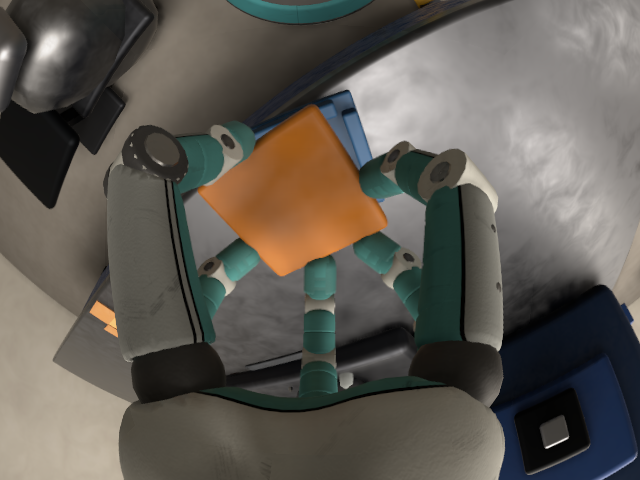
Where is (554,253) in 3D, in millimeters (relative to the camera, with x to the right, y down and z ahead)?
(441, 25, 382)

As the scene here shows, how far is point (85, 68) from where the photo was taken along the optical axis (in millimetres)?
439

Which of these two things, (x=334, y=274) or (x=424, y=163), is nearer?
(x=424, y=163)

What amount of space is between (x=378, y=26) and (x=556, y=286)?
1.010 meters

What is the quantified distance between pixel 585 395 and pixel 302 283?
2.222 ft

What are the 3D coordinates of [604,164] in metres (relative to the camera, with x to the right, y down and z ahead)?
(0.448, -0.119, 0.251)

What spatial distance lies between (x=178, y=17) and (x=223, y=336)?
113.2 cm

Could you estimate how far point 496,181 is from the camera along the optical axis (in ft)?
0.946

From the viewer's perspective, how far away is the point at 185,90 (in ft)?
3.038

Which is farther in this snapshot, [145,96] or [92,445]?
[92,445]

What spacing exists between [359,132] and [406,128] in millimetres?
61

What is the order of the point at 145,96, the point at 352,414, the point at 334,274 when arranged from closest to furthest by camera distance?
the point at 352,414, the point at 334,274, the point at 145,96

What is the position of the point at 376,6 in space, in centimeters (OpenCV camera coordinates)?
(20.6, -85.2, 72.9)

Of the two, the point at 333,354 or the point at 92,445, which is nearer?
the point at 333,354

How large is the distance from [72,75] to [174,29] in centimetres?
51.5

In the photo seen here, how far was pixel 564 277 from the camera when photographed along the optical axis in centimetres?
43.8

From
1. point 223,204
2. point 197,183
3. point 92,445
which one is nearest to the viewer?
point 197,183

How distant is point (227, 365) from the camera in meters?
0.655

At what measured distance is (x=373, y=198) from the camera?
125 mm

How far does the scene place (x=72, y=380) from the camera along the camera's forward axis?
6.181 ft

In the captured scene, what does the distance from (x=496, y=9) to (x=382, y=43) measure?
12.5cm

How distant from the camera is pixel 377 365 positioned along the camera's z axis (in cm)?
50.2

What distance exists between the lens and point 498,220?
0.331m
